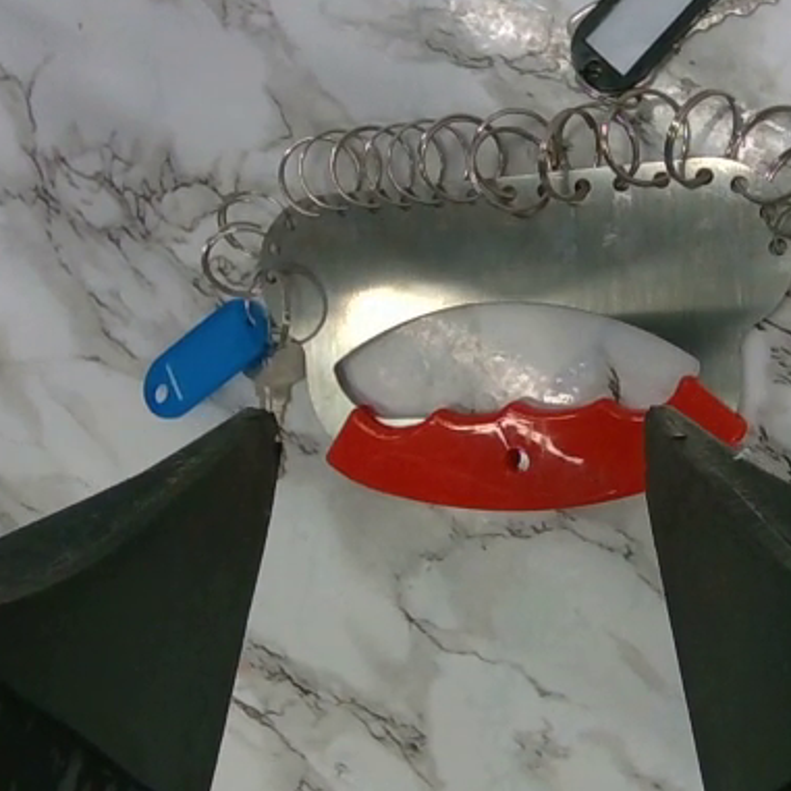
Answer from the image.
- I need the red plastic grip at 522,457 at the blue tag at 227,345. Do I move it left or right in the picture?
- left
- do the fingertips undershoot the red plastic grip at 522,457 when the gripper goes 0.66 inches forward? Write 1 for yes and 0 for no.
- 1
